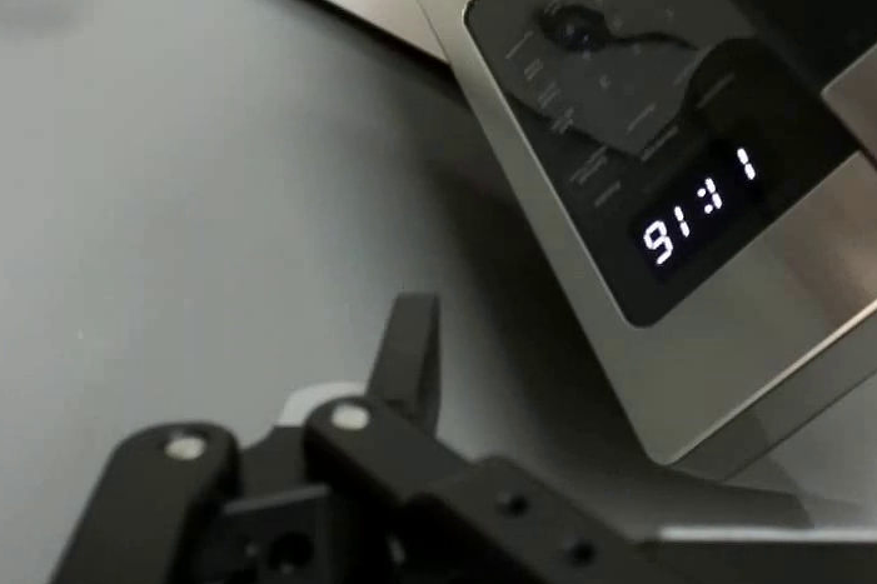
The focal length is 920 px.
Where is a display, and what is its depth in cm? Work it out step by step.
Pixel: (712, 199)
Edges: (647, 260), (756, 159)
Size in the image = sqrt((756 - 647)^2 + (260 - 159)^2) = 149 px
Actual size ≈ 4.5 cm
Distance from the camera = focal length * actual size / size in the image = 920 * 4.5 / 149 = 27.8 cm
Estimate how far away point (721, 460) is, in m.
0.274
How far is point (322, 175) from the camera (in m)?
0.403
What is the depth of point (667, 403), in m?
0.271
